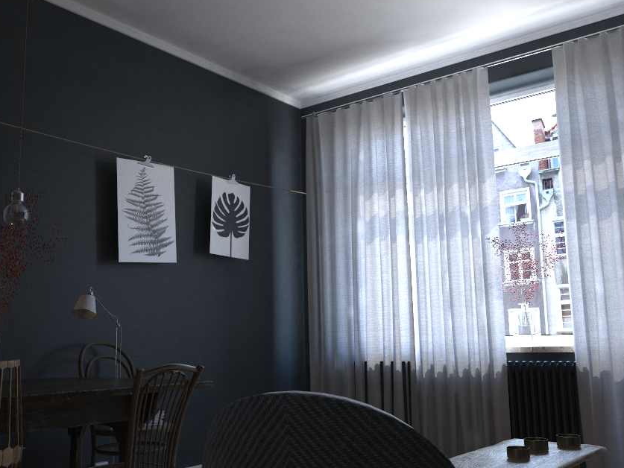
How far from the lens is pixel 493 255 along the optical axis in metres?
4.45

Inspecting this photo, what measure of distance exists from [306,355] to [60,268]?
2.37 m

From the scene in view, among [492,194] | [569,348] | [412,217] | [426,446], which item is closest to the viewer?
[426,446]

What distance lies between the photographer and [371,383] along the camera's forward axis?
4.90 metres

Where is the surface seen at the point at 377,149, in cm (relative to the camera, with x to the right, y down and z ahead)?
(51, -65, 513)

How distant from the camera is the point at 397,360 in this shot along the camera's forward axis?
478 centimetres

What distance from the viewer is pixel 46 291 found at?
12.3 ft

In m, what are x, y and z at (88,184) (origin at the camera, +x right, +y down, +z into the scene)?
(-1.38, -0.30, 4.04)

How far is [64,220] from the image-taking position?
388 cm

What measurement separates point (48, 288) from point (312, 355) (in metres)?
2.23

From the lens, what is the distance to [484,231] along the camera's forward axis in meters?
4.48

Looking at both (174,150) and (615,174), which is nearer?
(615,174)

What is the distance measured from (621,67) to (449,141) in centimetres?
118

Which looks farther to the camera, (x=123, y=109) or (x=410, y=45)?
(x=410, y=45)

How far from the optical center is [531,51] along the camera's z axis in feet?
14.6

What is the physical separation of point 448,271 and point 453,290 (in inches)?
5.3

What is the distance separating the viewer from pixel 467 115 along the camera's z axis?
4.66 meters

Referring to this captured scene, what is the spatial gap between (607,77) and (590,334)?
62.1 inches

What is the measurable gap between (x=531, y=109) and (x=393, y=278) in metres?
1.58

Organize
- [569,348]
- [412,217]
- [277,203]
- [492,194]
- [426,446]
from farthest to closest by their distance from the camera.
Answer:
[277,203]
[412,217]
[492,194]
[569,348]
[426,446]

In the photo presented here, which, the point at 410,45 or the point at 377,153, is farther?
the point at 377,153

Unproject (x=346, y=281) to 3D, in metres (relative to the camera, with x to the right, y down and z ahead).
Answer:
(0.27, 0.37, 5.16)

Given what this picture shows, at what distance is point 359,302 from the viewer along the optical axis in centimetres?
510
